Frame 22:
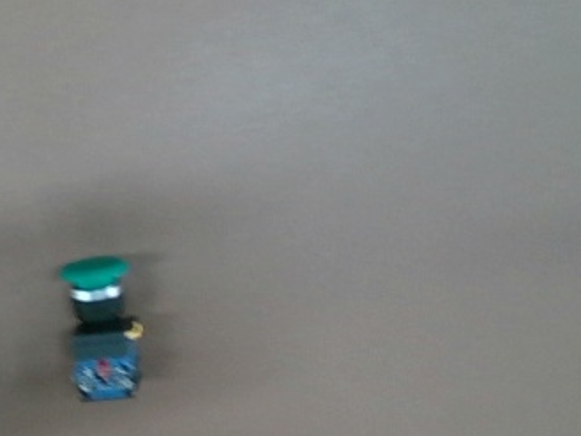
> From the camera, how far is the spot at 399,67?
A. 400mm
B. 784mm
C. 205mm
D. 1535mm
A
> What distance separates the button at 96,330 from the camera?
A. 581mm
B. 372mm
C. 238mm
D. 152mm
B
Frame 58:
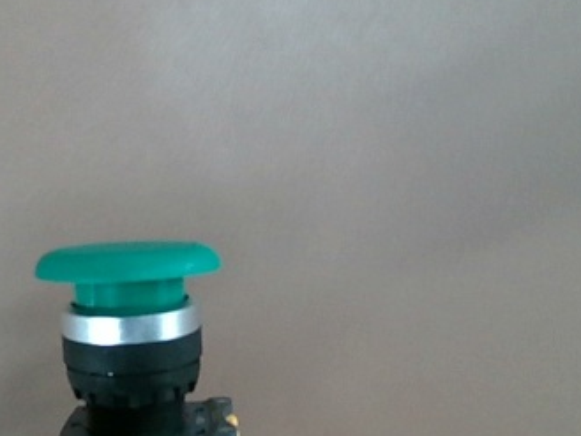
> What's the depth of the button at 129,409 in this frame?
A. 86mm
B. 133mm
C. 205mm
B
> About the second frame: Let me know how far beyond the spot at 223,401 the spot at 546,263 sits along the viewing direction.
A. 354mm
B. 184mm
B
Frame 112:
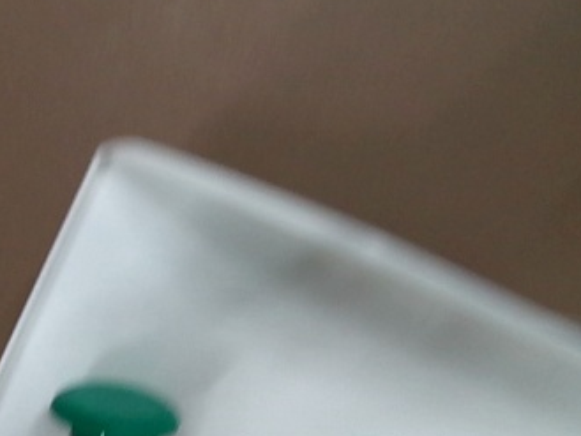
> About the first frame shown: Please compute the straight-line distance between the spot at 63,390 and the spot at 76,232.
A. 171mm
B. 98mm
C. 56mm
B
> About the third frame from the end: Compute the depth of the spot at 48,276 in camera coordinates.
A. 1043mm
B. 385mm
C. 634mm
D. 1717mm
B
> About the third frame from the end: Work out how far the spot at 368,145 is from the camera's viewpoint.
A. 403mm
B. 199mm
A
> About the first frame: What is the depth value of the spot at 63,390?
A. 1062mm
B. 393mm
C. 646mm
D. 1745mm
B
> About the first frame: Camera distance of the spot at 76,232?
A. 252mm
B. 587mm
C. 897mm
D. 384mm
D
